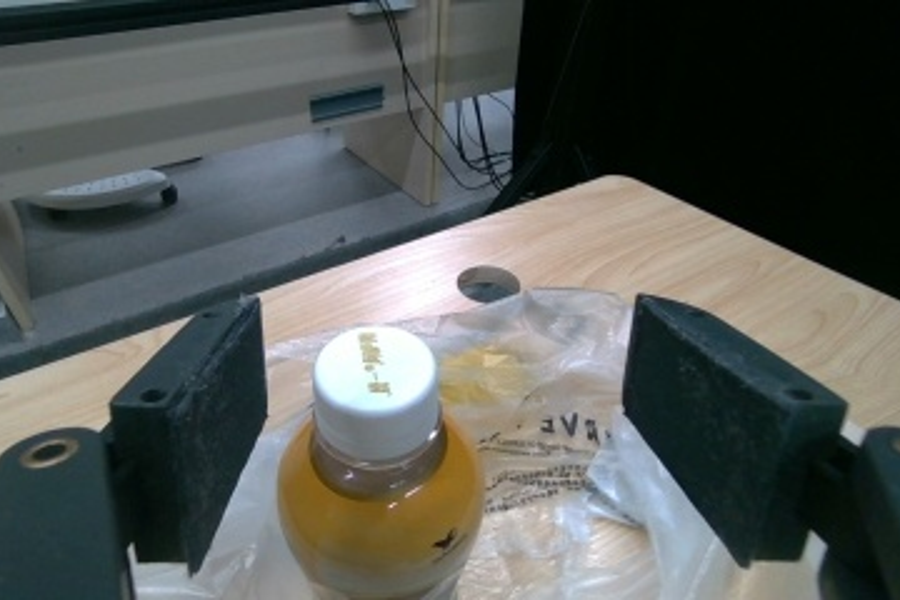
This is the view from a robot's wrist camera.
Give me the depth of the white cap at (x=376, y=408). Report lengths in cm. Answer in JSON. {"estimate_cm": 11.8}
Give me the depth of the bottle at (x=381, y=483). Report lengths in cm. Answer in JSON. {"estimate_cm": 13.0}
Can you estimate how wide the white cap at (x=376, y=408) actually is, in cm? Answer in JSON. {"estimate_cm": 2.7}
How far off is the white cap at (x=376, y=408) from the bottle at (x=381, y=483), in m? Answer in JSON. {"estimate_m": 0.024}
